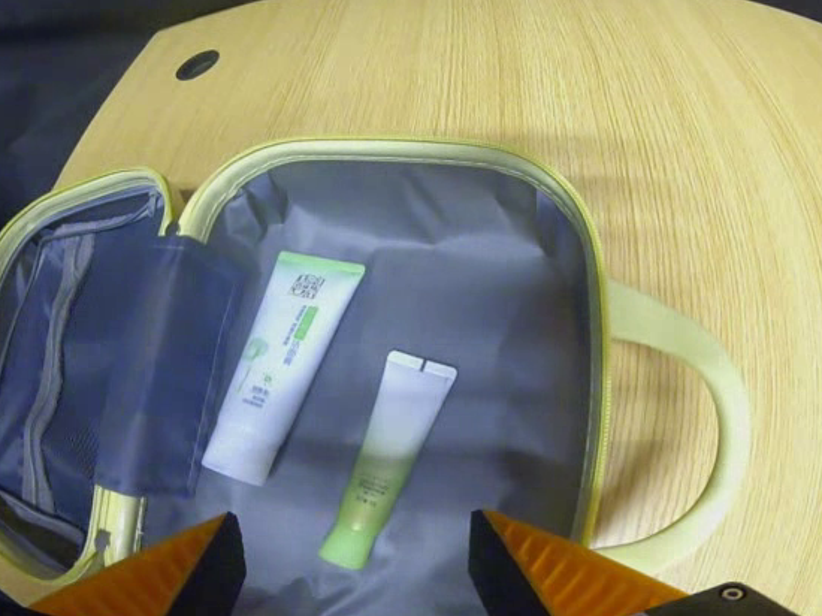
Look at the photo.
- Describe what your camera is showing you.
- An open bag with a handle lies on a wooden table with two squeeze tubes inside it, and my gripper fingers are at the bottom of the view.
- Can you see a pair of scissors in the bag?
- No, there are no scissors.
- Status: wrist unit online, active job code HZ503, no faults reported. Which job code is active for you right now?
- The active job code is HZ503.
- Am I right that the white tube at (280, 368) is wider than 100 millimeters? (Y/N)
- N.
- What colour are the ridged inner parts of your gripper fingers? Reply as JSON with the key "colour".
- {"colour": "orange"}
